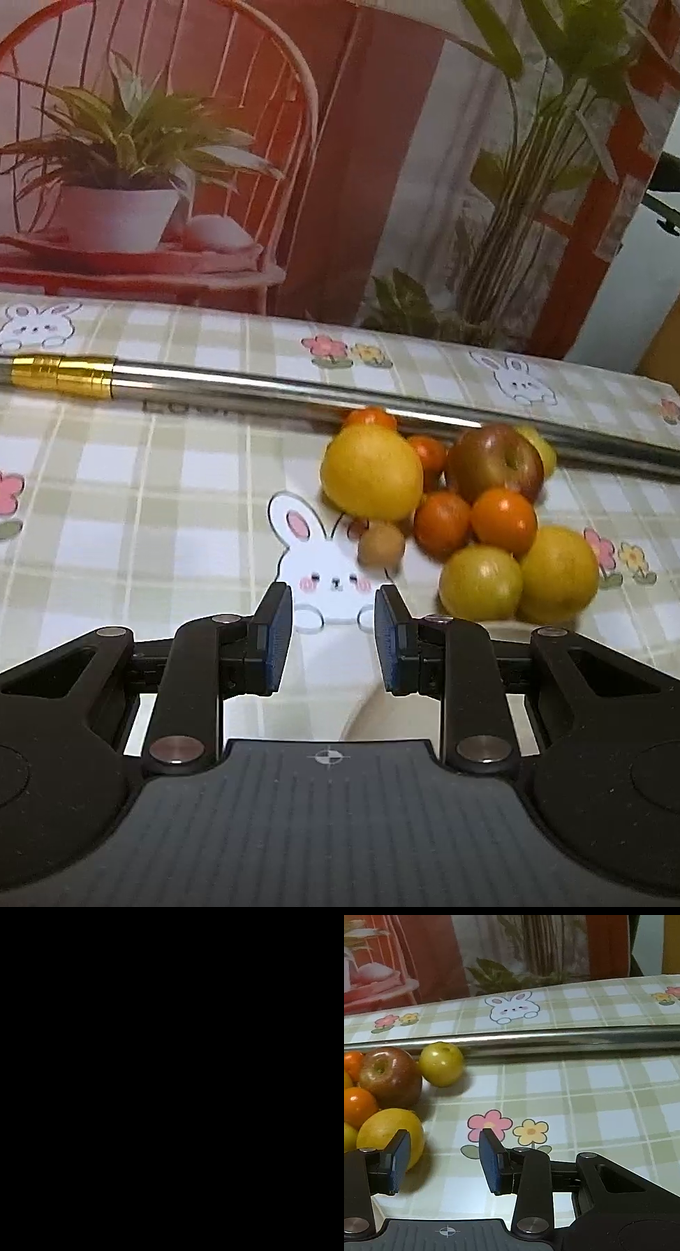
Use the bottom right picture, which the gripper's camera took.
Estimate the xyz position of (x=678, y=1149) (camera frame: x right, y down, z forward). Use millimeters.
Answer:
(148, 58, 234)

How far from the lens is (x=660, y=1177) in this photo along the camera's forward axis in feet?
0.718

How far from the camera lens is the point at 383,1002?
665 mm

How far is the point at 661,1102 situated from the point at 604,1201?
237 mm

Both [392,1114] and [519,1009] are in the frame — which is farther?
[519,1009]

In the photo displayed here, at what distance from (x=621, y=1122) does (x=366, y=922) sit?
60.9 cm

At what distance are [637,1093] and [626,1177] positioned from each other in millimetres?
221

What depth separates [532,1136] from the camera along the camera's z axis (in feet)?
0.871

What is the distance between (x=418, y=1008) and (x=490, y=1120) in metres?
0.276

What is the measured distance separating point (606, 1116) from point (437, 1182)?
0.524ft

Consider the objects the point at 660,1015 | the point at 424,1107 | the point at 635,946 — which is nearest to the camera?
the point at 424,1107

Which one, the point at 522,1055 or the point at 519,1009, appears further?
the point at 519,1009

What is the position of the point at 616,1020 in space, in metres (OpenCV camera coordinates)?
(0.139, -0.078, 0.378)

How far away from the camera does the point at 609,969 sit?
2.120 ft

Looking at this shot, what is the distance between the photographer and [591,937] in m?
0.595

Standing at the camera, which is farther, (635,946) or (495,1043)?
(635,946)

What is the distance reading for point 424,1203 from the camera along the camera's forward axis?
226 millimetres

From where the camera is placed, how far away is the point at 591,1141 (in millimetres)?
254

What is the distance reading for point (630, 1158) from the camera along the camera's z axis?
0.237 metres

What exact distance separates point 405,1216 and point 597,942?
62.8 centimetres

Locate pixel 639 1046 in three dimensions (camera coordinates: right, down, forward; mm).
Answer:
(144, -37, 316)

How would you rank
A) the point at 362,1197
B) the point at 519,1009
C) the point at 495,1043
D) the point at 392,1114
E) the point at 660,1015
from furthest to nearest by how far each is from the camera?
1. the point at 519,1009
2. the point at 660,1015
3. the point at 495,1043
4. the point at 392,1114
5. the point at 362,1197

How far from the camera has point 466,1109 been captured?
0.296 metres
